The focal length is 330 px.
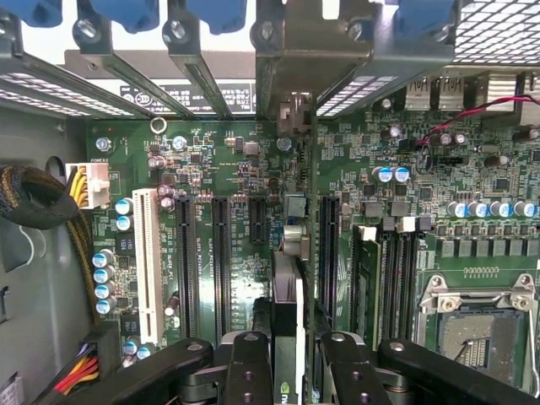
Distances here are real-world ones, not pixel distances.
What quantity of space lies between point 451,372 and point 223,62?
0.319ft

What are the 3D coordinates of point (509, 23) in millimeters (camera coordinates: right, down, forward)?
(75, -57, 102)

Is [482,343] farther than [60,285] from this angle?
Yes

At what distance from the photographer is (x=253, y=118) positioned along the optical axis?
184 mm

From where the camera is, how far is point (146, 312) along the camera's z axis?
183 millimetres

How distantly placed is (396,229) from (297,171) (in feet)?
0.204

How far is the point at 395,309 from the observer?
0.648 feet

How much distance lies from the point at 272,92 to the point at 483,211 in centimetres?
14.5

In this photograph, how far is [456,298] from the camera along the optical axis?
7.81 inches

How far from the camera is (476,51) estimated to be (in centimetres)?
13.2

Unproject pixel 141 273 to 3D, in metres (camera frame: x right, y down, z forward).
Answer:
(-0.070, 0.037, 0.181)

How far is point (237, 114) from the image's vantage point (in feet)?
0.576

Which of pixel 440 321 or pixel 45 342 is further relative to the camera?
pixel 440 321

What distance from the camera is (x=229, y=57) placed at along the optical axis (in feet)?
0.275

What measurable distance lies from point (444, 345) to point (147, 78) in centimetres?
21.7

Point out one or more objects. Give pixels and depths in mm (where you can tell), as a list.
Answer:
- green motherboard (472,169): 192 mm
- thin dark gpu (287,294)

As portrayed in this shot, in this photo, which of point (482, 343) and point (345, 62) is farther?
point (482, 343)

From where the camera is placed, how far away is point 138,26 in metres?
0.071
